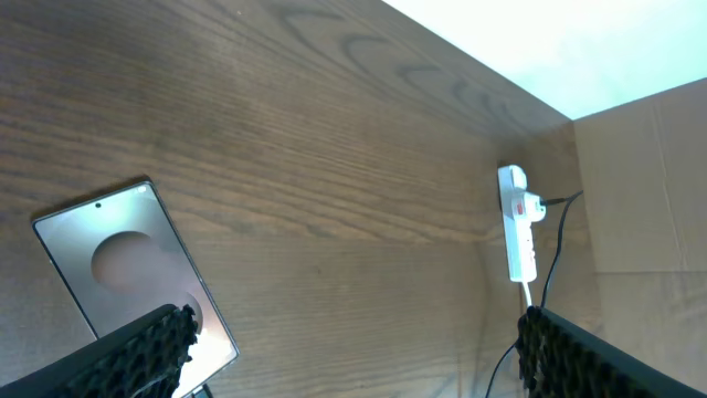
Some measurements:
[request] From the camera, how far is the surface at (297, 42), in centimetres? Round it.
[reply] 41 centimetres
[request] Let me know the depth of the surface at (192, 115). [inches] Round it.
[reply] 13 inches
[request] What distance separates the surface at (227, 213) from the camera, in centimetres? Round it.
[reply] 32 centimetres
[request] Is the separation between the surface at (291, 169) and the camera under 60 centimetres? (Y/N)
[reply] Y
